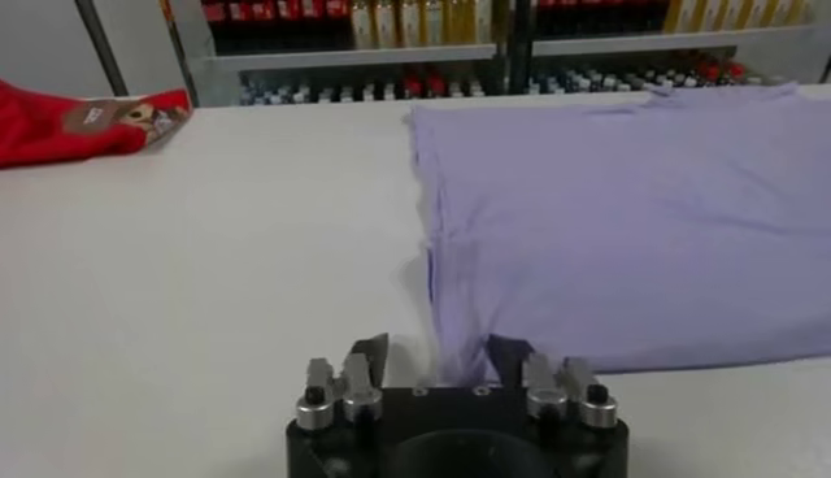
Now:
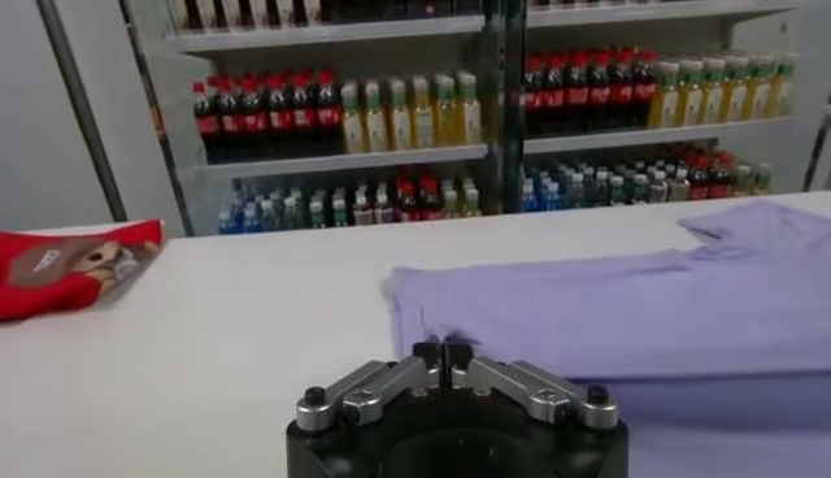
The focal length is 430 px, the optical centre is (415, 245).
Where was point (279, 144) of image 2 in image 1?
[288, 36]
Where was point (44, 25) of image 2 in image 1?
out of view
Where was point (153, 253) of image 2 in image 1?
[184, 117]
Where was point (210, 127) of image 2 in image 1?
[217, 15]
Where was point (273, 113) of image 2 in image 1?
[281, 2]
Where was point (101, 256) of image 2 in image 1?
[141, 114]
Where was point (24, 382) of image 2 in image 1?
[99, 199]
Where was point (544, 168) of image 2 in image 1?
[552, 74]
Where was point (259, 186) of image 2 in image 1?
[266, 83]
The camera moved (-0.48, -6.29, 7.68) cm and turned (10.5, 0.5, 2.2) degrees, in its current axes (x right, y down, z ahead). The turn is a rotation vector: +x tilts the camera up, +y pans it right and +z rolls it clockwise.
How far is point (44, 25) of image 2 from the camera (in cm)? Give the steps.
Match in image 1: out of view, so can't triangulate
Depth by eye ≈ 161.7 cm
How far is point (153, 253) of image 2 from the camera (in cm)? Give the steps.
Match in image 1: (184, 117)
Lens distortion: small
Without the rotation = (184, 117) rotated by (-10.5, -0.5, -2.2) degrees = (184, 207)
Parallax in y = 207 - 253 = -46 px
Pixels from centre = 207 - 245 = -38 px
Depth = (focal length × move down - pixels from centre × move ahead) / parallax = (430 × (-6.29) - (-38) × 7.68) / (-46) = (-2704.7 - (-291.84)) / (-46) = -2412.86 / (-46) = 52.5 cm
